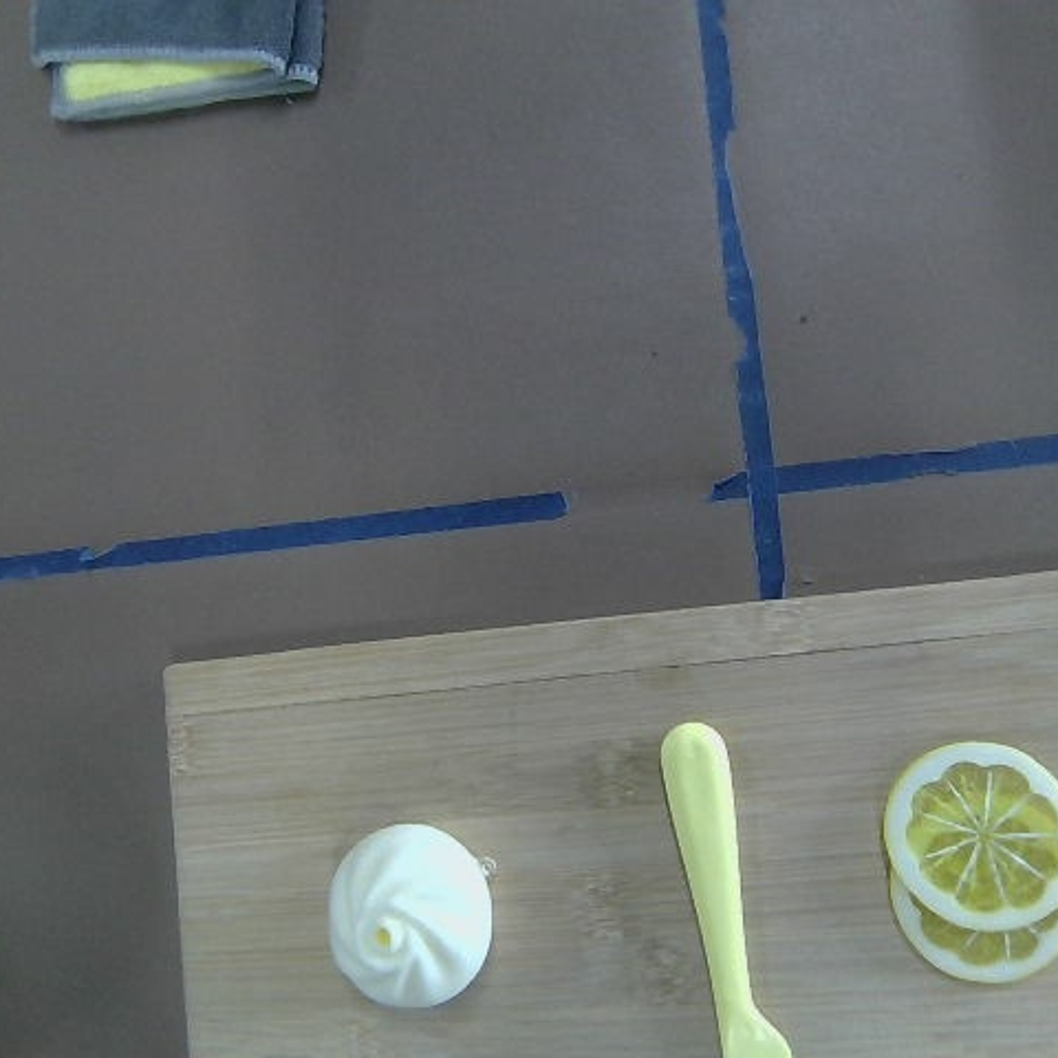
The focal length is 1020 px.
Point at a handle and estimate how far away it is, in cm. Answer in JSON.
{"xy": [695, 750], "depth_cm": 34.3}
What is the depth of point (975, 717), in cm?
33.6
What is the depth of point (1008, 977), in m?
0.325
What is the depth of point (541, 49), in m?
0.397
